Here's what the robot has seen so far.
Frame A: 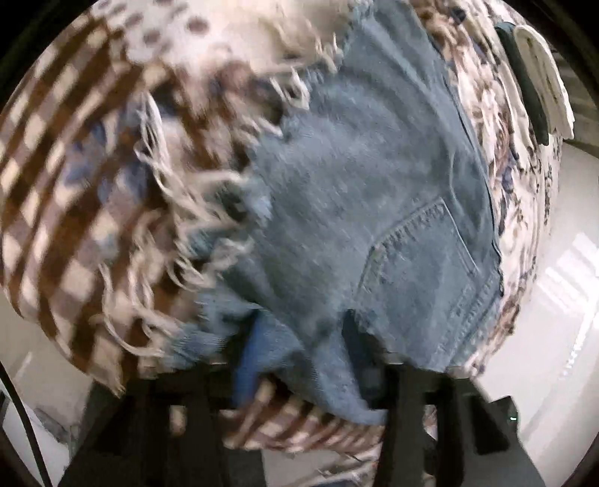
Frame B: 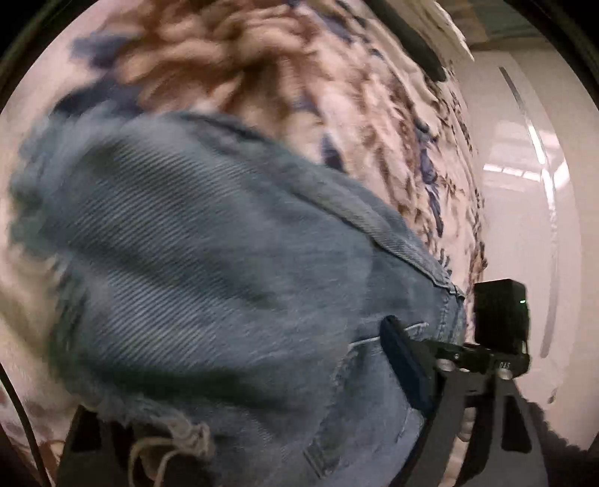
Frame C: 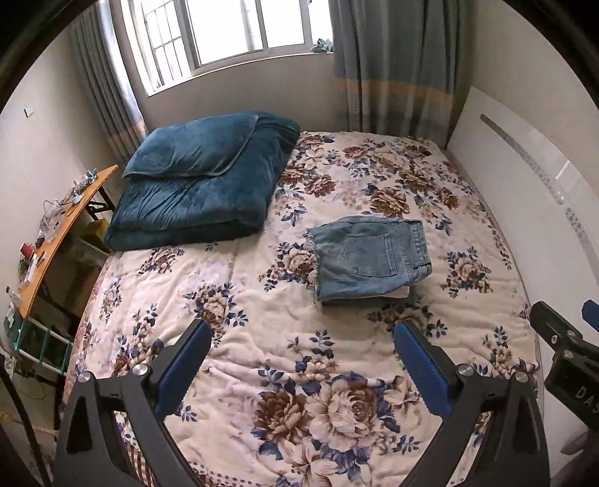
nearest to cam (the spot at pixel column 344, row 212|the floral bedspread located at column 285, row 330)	the floral bedspread located at column 285, row 330
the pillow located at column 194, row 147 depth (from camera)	85.6 centimetres
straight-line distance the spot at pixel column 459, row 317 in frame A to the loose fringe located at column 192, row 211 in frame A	27.9 centimetres
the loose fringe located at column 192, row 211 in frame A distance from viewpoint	11.5 centimetres
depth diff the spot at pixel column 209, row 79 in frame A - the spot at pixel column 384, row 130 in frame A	-4.3 centimetres
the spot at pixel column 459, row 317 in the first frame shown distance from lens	21.1 centimetres
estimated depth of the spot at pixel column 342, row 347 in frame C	56.2 centimetres
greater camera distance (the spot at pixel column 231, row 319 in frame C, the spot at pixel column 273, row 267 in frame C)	the spot at pixel column 273, row 267 in frame C
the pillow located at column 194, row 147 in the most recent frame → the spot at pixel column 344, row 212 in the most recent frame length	70.8 centimetres
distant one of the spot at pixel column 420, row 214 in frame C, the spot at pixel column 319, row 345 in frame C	the spot at pixel column 420, row 214 in frame C
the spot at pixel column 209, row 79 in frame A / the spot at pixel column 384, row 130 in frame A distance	12.6 centimetres
